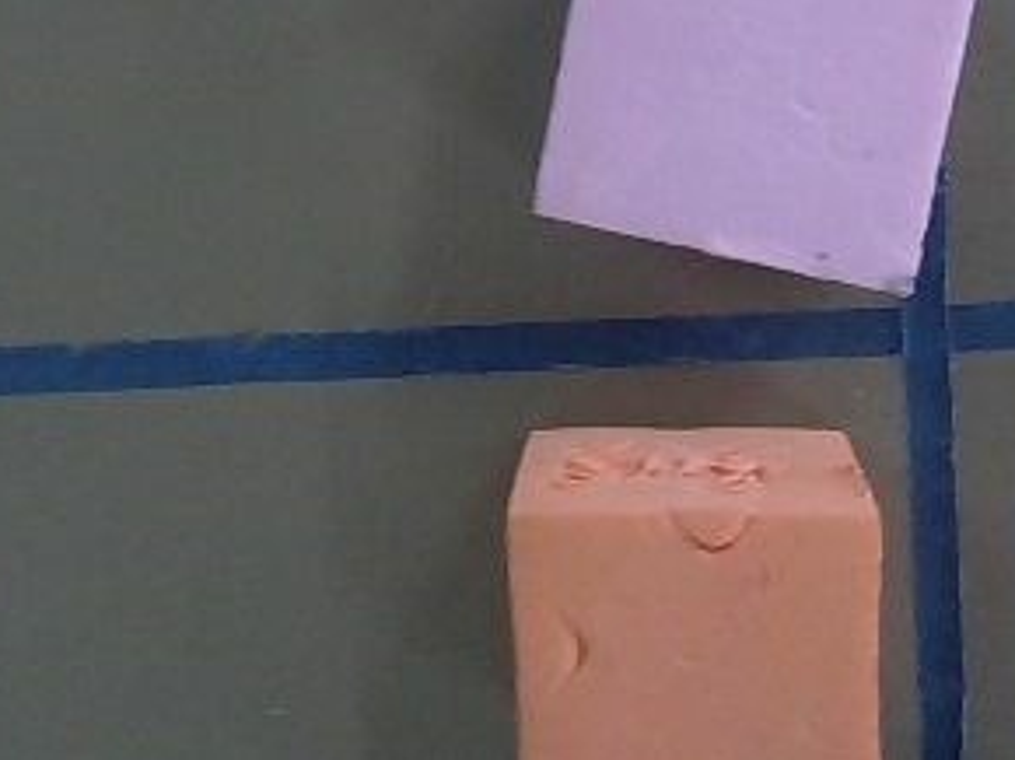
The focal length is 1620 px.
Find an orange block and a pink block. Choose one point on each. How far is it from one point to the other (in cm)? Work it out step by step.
Orange block: pixel (694, 565), depth ≈ 25.9 cm
Pink block: pixel (764, 29), depth ≈ 25.6 cm
Offset across the image ≈ 8.6 cm
Depth offset = 25.9 - 25.6 = 0.3 cm
Distance = √(offset across the image² + depth offset²) = √(8.6² + 0.3²) = 8.6 cm
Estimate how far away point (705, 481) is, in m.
0.278
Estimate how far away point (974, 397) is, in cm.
32.3
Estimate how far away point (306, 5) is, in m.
0.313
